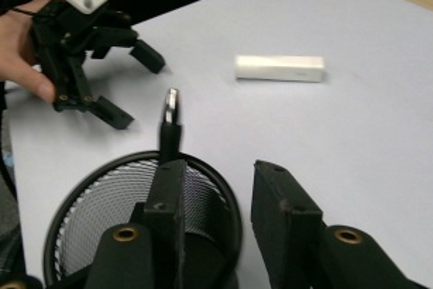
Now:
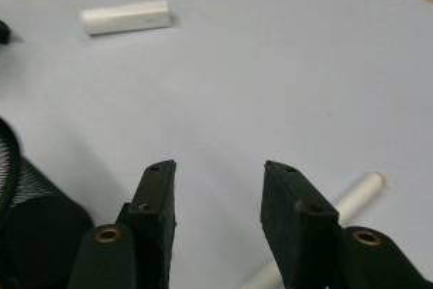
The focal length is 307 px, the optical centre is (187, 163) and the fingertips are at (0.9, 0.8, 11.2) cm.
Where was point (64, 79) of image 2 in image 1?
[209, 117]
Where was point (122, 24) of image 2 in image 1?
[272, 73]
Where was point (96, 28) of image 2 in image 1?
[246, 74]
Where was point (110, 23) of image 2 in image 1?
[261, 71]
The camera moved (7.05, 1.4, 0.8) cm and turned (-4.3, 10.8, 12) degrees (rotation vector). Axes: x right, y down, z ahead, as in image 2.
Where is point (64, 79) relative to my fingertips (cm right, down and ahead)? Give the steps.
Match in image 1: (209, 117)
Lens distortion: small
With the camera's turn undone = (209, 117) rotated by (4.3, -10.8, -12) degrees = (138, 95)
Shift in x = 138 - 64 = 74 px
Pixels from centre = 138 - 187 = -49 px
Depth = (focal length × move right - pixels from centre × move ahead) / shift = (307 × 7.05 - (-49) × 0.8) / 74 = (2164.35 - (-39.2)) / 74 = 2203.55 / 74 = 29.8 cm
Right of the camera = (x - centre x) × depth / focal length = (64 - 187) × 29.8 / 307 = -11.9 cm
Down from the camera = (y - centre y) × depth / focal length = (79 - 163) × 29.8 / 307 = -8.2 cm
From the fingertips = (right, down, depth) - fingertips = (-11.9, -8.2, 29.8) - (0.9, 0.8, 11.2) = (-12.8, -9.0, 18.6) cm
If I closed now, would that point be between the fingertips? no
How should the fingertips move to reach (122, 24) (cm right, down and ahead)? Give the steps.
Match in image 1: (272, 73)
Lens distortion: small
With the camera's turn undone = (272, 73) rotated by (4.3, -10.8, -12) degrees = (191, 41)
Shift in x = 191 - 122 = 69 px
Pixels from centre = 191 - 187 = 4 px
Depth = (focal length × move right - pixels from centre × move ahead) / shift = (307 × 7.05 - 4 × 0.8) / 69 = (2164.35 - 3.2) / 69 = 2161.15 / 69 = 31.3 cm
Right of the camera ≈ -6.8 cm
Down from the camera ≈ -14.2 cm
From the fingertips = (right, down, depth) - fingertips = (-6.8, -14.2, 31.3) - (0.9, 0.8, 11.2) = (-7.7, -15.0, 20.1) cm
If I closed now, would that point be between the fingertips? no
